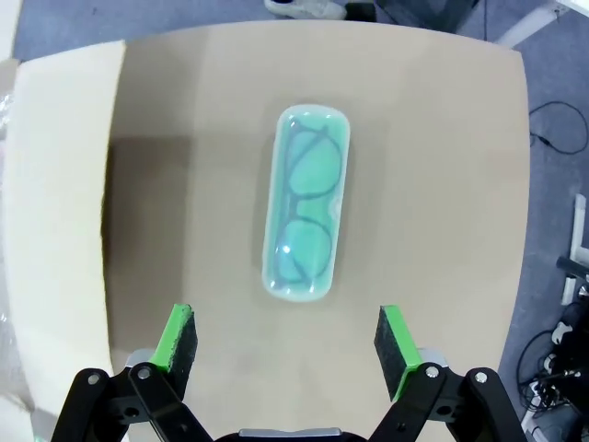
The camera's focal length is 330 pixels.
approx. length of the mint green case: 16.9 centimetres
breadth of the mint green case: 6.1 centimetres
